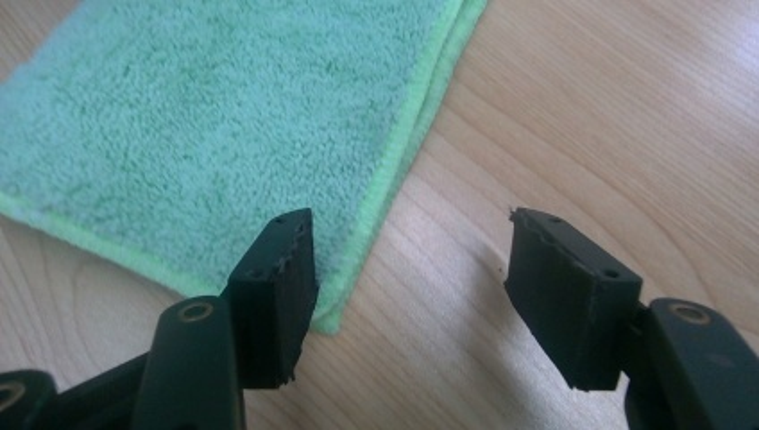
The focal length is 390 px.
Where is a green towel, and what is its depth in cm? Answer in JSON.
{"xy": [204, 115], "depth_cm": 11.7}
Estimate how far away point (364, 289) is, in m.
0.115
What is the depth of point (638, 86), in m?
0.140
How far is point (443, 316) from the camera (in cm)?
11.3
